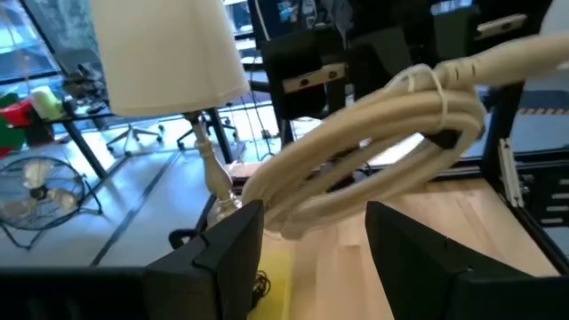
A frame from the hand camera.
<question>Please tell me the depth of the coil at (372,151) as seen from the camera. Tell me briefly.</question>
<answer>The coil at (372,151) is at a depth of 0.13 m.</answer>
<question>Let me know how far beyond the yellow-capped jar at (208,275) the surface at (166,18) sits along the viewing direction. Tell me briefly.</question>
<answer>This photo doesn't show any yellow-capped jar.</answer>
